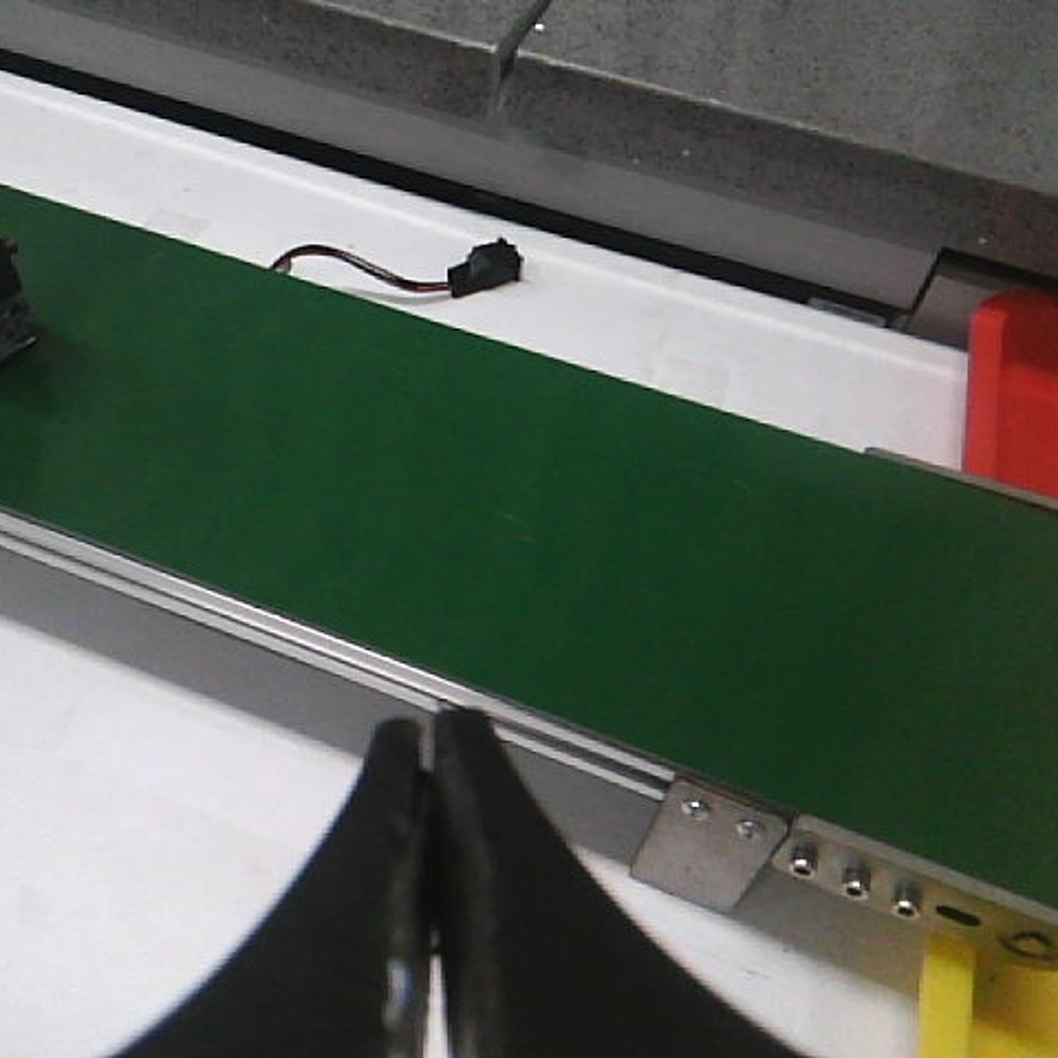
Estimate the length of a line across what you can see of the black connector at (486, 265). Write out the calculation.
True size ≈ 4.0 cm
Opposite edges: (448, 277), (520, 256)
Size in the image = √((520 − 448)² + (277 − 256)²) = 75 px
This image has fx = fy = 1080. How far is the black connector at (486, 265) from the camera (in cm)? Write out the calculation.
Distance = focal length × true size / size in the image = 1080 × 4.0 / 75 = 57.6 cm
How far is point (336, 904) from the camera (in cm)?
7.7
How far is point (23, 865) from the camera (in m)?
0.35
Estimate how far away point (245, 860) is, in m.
0.35
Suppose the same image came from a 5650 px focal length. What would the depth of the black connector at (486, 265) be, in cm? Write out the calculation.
Distance = focal length × true size / size in the image = 5650 × 4.0 / 75 = 301.3 cm
